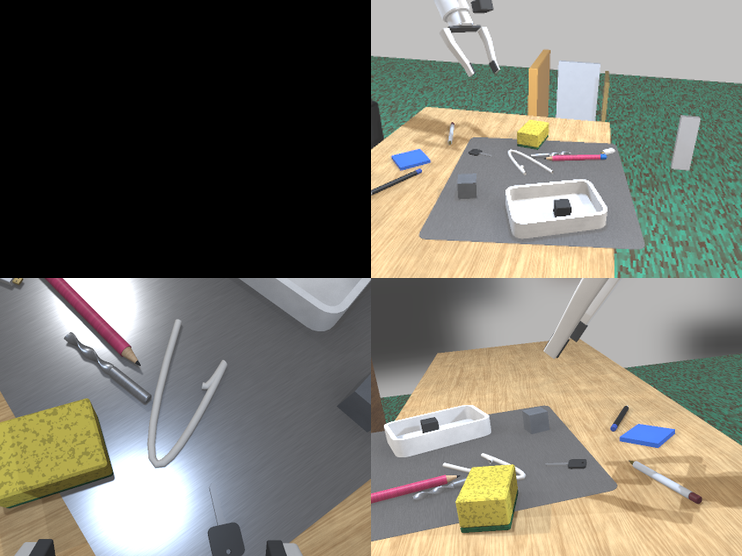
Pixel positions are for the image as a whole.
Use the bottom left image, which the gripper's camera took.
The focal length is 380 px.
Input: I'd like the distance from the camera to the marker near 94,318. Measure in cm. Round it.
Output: 34 centimeters
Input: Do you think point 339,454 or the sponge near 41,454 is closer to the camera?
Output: the sponge near 41,454
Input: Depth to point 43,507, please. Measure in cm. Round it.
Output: 30 centimeters
